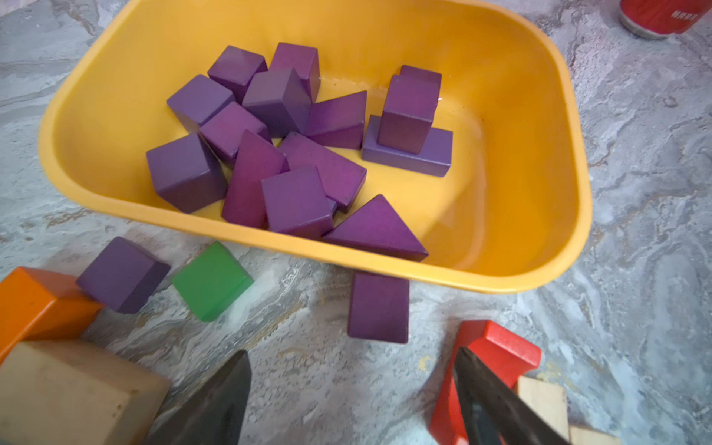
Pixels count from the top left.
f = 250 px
Q1. The gripper tips — how far from the purple bar? Answer in centimeters.
A1. 3.2

Q2. Approach-axis distance from fingertips to the cube, please. Answer in centimeters.
A2. 4.7

Q3. how far forward along the gripper's pointing direction is the green block seen at (x=212, y=280) relative to the finger tips
Answer in centimeters.
A3. 4.6

Q4. How far sideways must you move the gripper to be aligned with the green block seen at (x=212, y=280)? Answer in centimeters. Use signs: + is right.
A4. -7.8

Q5. By how much, and which way, is the bin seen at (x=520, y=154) off to the side of the gripper? Answer in centimeters. Use signs: + is right.
A5. 10.1

Q6. If the jaws kept going straight ahead, would they pass within 3.8 cm of the red block seen at (x=497, y=354)?
A6. No

Q7. how much to nudge the hand left or right for the cube
Answer in centimeters. Positive means right.
A7. -12.6

Q8. Question for the scene: gripper goes 4 cm ahead in its facing direction — is the bin still beyond it?
A8. Yes

